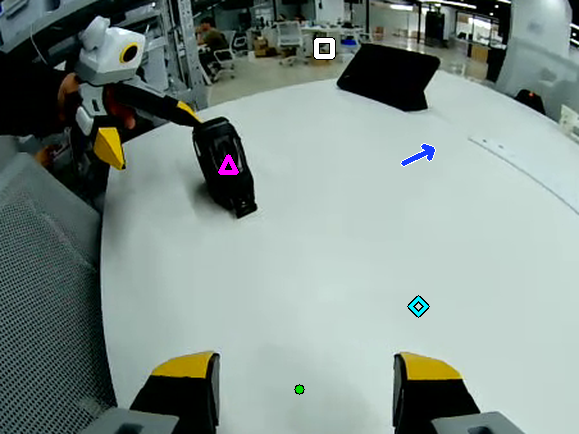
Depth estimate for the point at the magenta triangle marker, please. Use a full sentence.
The camera depth at the point at the magenta triangle marker is 0.281 metres.
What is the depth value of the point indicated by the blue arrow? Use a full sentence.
From where the picture was taken, the point indicated by the blue arrow is about 0.344 metres away.
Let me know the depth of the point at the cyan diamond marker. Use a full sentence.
In camera coordinates, the point at the cyan diamond marker has a depth of 0.182 metres.
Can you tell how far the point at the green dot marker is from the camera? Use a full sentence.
The distance from the camera to the point at the green dot marker is 0.151 metres.
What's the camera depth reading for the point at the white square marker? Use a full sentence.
The picture puts the point at the white square marker at a depth of 3.669 metres.
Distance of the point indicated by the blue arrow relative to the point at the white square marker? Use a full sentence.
Measured in 3D, the distance from the point at the white square marker to the point indicated by the blue arrow is 4.218 metres.
